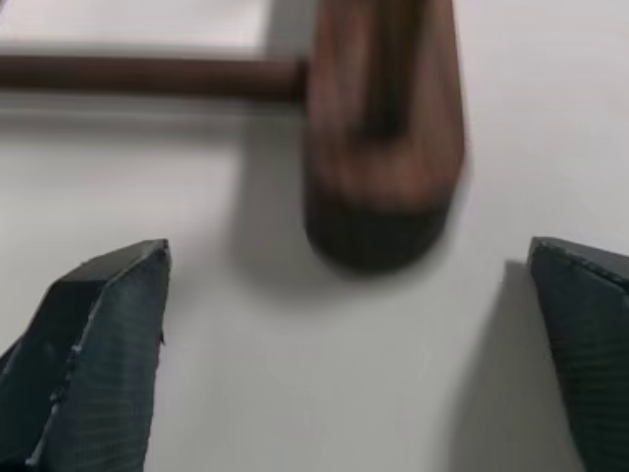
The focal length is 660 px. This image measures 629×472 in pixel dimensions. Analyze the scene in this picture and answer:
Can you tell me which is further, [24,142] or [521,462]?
[24,142]

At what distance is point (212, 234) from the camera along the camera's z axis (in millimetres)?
106

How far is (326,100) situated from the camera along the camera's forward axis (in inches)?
3.92

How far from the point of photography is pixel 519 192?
112 millimetres

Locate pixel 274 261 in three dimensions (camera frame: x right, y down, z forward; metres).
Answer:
(-0.006, 0.004, 0.103)

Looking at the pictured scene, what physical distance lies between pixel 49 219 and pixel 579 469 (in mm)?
87

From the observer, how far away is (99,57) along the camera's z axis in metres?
0.11

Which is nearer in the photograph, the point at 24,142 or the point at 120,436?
the point at 120,436

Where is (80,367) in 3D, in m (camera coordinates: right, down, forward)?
(-0.024, 0.014, 0.068)

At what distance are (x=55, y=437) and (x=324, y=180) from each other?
0.05m

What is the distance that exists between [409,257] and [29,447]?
0.06 m

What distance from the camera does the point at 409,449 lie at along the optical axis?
88mm

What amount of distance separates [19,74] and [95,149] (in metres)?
0.02

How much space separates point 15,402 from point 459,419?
0.06 metres

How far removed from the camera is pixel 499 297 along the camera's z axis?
100 millimetres

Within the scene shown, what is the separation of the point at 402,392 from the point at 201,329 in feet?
0.10

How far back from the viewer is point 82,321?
0.07 metres

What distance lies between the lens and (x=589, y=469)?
0.09 meters

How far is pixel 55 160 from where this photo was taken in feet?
0.37

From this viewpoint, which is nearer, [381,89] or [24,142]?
[381,89]

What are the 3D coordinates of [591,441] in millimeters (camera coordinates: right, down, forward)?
(37, 27, 89)
